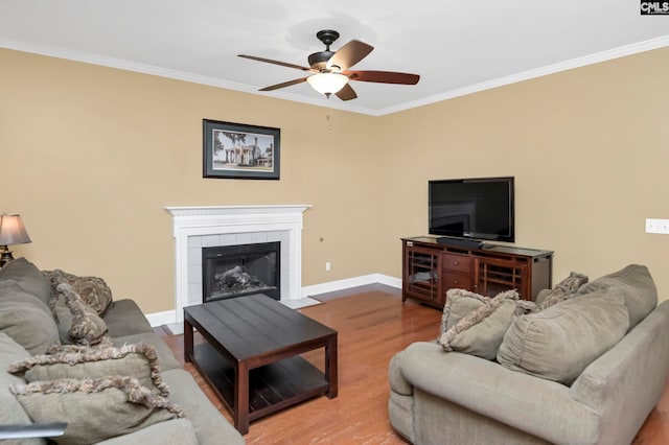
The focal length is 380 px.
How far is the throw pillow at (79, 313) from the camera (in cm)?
204.5
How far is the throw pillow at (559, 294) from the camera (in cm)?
231.2
